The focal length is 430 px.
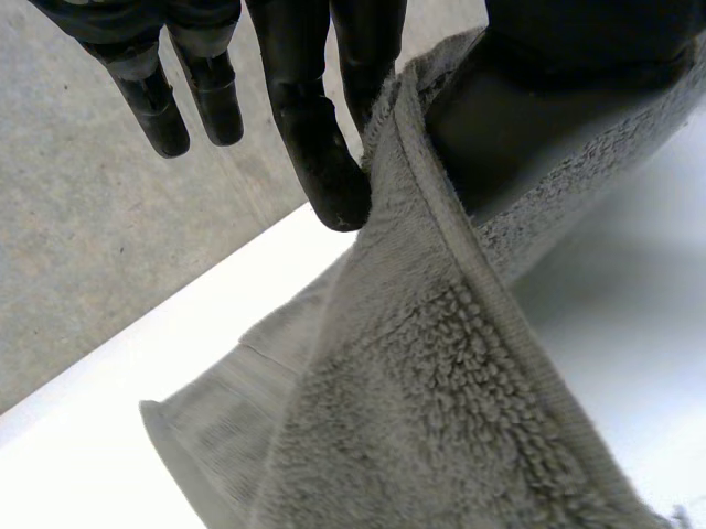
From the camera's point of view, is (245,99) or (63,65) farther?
(245,99)

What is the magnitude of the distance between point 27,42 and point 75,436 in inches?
19.46

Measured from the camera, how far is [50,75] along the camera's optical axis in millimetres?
566

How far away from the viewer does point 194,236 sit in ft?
2.275

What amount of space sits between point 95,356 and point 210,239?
23.7cm

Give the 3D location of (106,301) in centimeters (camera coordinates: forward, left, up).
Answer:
(64.0, 36.8, -5.0)

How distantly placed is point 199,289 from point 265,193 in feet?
0.660

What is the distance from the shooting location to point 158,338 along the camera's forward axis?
55.7cm

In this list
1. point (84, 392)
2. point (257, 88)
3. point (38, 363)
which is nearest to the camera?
point (84, 392)

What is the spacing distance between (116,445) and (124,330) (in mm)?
324

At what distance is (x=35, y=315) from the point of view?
596mm

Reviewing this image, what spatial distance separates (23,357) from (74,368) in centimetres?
6.7

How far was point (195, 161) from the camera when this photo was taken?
67.8 centimetres

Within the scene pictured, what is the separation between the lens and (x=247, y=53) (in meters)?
0.696

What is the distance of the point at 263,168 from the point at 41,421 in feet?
1.547

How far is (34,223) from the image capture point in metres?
0.580

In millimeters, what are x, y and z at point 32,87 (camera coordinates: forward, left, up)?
(558, 418, 235)

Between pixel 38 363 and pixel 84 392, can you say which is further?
pixel 38 363

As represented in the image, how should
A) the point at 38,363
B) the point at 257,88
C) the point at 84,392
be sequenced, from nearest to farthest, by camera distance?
the point at 84,392, the point at 38,363, the point at 257,88

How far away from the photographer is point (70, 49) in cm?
57.2

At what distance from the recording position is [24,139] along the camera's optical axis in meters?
0.562

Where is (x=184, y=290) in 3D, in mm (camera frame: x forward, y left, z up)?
(682, 267, -35)
